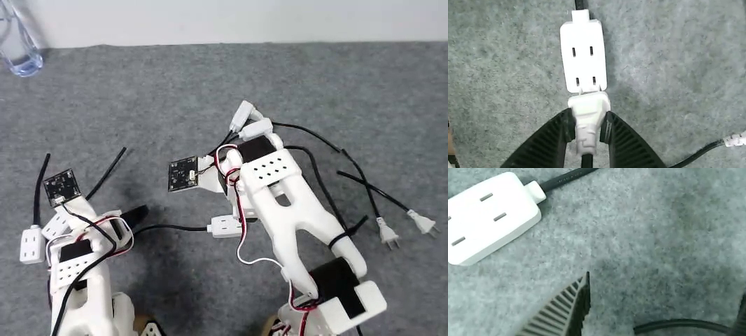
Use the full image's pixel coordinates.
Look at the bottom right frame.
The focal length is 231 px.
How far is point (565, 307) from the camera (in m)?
0.10
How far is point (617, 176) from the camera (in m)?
0.14
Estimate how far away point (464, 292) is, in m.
0.13
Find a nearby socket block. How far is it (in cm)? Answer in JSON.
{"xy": [489, 218], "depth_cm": 11.5}
